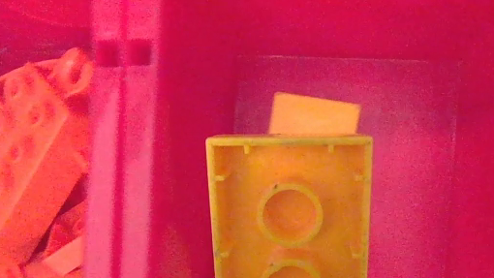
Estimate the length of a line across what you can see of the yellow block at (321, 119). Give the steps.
Real size ≈ 3.1 cm
Opposite edges: (272, 112), (356, 125)
Size in the image = √((356 − 272)² + (125 − 112)²) = 85 px
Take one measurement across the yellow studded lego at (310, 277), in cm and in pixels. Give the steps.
Real size ≈ 3.2 cm
Opposite edges: (216, 277), (365, 277)
Size in the image = 365 − 216 = 149 px
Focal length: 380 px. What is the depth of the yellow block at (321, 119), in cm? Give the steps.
Depth = focal length × real size ÷ size in the image = 380 × 3.1 ÷ 85 = 13.9 cm
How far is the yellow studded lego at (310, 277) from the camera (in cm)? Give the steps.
Depth = focal length × real size ÷ size in the image = 380 × 3.2 ÷ 149 = 8.2 cm
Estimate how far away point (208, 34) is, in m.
0.130
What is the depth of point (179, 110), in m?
0.112
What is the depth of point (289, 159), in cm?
8.1
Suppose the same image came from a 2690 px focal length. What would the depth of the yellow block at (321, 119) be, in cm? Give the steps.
Depth = focal length × real size ÷ size in the image = 2690 × 3.1 ÷ 85 = 98.1 cm
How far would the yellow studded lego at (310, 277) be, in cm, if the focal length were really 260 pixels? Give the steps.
Depth = focal length × real size ÷ size in the image = 260 × 3.2 ÷ 149 = 5.6 cm
